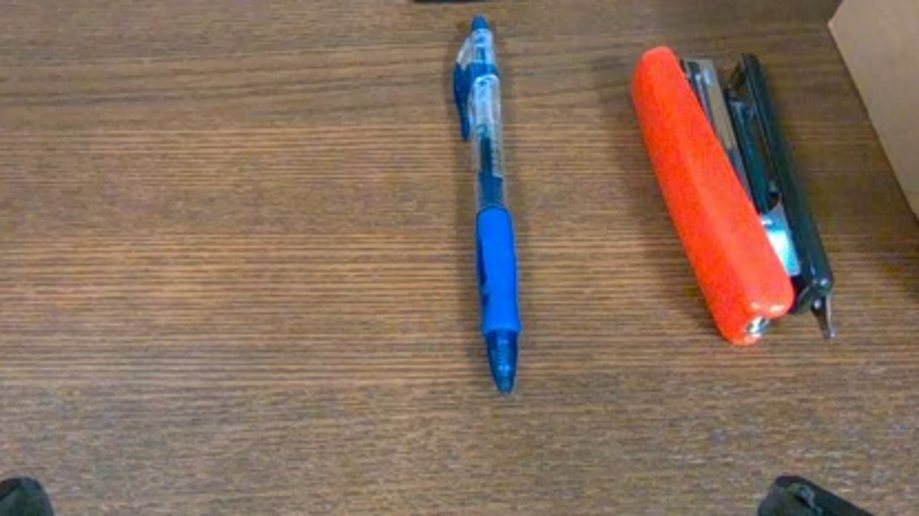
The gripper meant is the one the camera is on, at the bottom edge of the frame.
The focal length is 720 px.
1. What is the projected distance from the fingertips to the blue pen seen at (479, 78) along the approach direction?
18.3 cm
2. Gripper needs to face the blue pen. What's the shift across and up/down?
right: 2.3 cm and up: 1.8 cm
